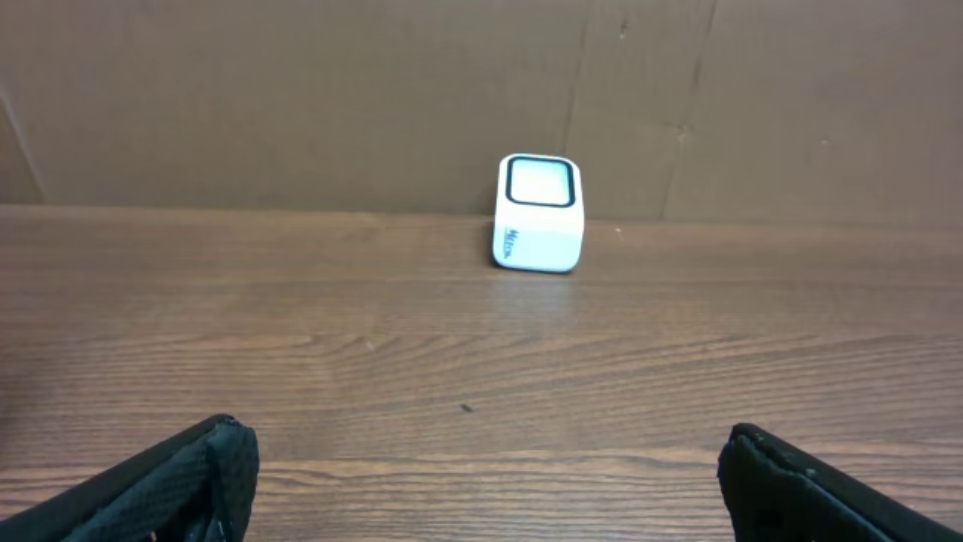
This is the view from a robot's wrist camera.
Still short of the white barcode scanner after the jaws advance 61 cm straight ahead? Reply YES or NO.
NO.
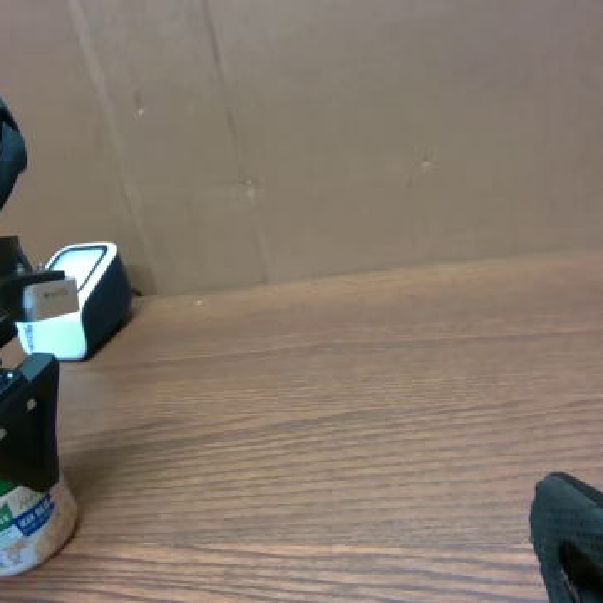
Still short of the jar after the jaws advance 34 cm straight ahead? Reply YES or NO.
NO.
